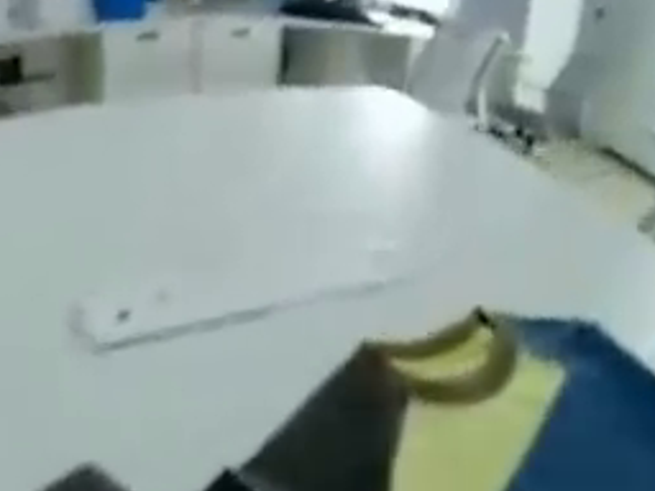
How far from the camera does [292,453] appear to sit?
27.5 cm

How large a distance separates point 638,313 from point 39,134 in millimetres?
770

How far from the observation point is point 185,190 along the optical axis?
0.553m

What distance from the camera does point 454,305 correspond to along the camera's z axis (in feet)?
1.441

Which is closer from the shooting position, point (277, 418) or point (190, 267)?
point (277, 418)

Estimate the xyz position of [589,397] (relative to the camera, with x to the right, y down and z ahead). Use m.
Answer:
(0.200, 0.099, 0.362)

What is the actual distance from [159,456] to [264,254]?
8.87 inches

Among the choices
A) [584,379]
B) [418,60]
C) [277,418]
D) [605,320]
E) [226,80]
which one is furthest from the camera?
[418,60]

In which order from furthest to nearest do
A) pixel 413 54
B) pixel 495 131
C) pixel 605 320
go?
1. pixel 495 131
2. pixel 413 54
3. pixel 605 320

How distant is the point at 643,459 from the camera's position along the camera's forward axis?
31.6 centimetres

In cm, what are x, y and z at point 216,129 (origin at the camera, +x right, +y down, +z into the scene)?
(-14.8, -16.5, 74.2)

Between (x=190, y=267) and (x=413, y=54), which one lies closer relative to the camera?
(x=190, y=267)

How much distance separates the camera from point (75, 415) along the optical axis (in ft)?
0.897

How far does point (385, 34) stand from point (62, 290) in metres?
2.618

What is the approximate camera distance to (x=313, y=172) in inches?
25.36

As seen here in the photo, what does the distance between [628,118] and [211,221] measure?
4663mm

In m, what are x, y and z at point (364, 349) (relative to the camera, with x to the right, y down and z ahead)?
(0.025, 0.068, 0.360)

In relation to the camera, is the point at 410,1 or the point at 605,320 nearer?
the point at 605,320

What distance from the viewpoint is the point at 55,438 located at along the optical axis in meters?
0.255

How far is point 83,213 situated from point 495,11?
4.435 m

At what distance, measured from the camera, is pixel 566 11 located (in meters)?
3.976

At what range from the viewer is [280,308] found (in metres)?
0.397

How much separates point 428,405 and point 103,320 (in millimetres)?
224
